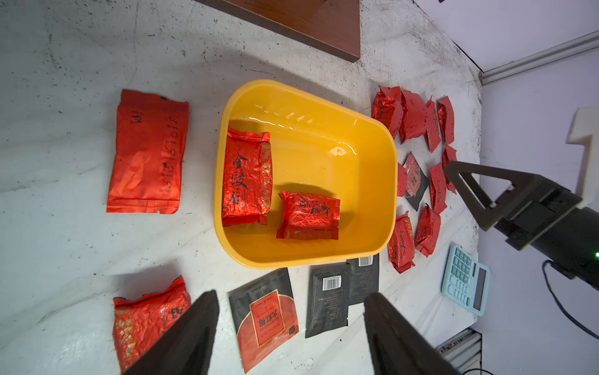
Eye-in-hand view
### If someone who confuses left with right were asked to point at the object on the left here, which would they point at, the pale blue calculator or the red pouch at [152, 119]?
The pale blue calculator

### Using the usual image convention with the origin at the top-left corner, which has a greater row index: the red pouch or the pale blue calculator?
The pale blue calculator

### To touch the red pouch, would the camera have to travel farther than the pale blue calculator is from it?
No

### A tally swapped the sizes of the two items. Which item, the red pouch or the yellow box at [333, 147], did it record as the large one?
The red pouch

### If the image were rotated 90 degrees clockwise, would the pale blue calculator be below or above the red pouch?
Below

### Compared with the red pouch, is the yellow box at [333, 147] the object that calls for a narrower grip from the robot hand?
No

